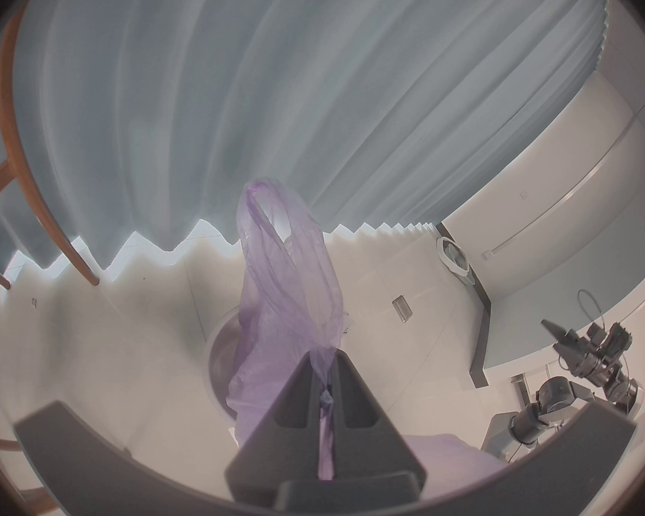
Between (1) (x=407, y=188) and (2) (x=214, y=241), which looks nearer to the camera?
(2) (x=214, y=241)

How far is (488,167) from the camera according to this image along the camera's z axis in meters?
1.068

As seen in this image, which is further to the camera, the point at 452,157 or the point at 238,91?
the point at 452,157

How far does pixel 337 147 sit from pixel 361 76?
0.196 metres

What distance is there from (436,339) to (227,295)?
3.438ft

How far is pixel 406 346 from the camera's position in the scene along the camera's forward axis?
793 millimetres

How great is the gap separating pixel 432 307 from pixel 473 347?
562 millimetres

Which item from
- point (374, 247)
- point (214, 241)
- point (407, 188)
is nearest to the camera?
point (214, 241)

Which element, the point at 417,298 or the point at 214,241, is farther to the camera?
the point at 417,298

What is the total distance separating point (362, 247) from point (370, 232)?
17.5 centimetres

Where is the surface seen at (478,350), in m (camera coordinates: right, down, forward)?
(1.133, 0.680, 1.110)

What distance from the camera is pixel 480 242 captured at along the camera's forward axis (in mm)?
1646

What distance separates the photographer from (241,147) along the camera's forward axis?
1.238 ft

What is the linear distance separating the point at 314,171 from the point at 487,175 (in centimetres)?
159.3

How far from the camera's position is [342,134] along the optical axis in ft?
1.523

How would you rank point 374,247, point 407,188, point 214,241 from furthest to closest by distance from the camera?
point 374,247 > point 407,188 > point 214,241

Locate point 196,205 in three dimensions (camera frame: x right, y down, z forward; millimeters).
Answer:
(-322, -132, 435)

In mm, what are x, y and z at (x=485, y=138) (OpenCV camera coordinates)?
(800, -572, 673)

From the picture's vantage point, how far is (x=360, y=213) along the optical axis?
2.818ft

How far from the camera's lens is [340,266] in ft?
2.795

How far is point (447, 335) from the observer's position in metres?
1.014

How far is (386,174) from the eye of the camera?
25.77 inches

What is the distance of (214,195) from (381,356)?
78.9 cm
